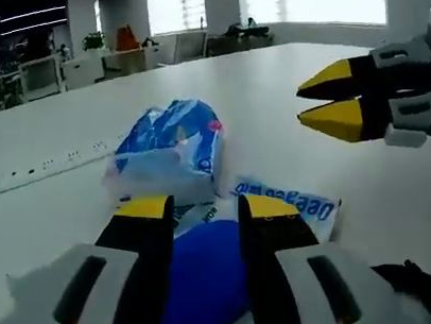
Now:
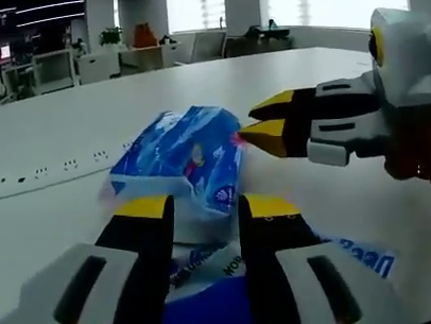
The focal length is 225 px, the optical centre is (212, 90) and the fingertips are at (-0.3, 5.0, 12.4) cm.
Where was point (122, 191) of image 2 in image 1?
[125, 168]
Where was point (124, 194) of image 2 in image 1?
[127, 173]
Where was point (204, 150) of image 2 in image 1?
[186, 133]
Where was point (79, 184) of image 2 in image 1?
[83, 170]
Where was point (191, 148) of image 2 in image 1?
[176, 131]
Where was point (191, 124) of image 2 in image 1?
[175, 113]
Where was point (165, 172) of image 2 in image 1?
[160, 146]
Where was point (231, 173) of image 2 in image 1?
[212, 150]
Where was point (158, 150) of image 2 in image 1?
[153, 131]
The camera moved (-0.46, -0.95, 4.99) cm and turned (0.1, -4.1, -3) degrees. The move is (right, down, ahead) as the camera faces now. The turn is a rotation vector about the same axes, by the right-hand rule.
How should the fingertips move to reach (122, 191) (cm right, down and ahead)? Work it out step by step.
Same point in image 1: (125, 168)
Lens distortion: too large to triangulate
Estimated depth ≈ 15.5 cm
Right of the camera ≈ -7.1 cm
Down from the camera ≈ 8.0 cm
From the fingertips = (right, down, depth) - fingertips = (-7.1, 8.0, 15.5) - (-0.3, 5.0, 12.4) = (-6.8, 3.0, 3.1) cm
Between the fingers? no
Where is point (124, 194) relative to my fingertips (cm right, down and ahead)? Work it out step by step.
Same point in image 1: (127, 173)
Lens distortion: too large to triangulate
Estimated depth ≈ 15.4 cm
Right of the camera ≈ -6.9 cm
Down from the camera ≈ 8.2 cm
From the fingertips = (right, down, depth) - fingertips = (-6.9, 8.2, 15.4) - (-0.3, 5.0, 12.4) = (-6.6, 3.2, 3.0) cm
Between the fingers? no
